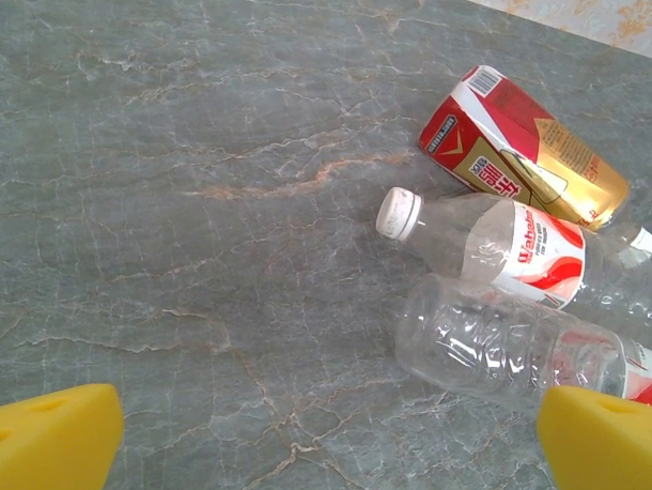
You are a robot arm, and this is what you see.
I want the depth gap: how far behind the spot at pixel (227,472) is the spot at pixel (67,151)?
0.054 m.
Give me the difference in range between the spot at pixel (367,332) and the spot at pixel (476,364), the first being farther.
0.052 m.
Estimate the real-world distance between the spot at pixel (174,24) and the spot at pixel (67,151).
0.144 m.
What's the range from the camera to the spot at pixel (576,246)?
0.252 m.
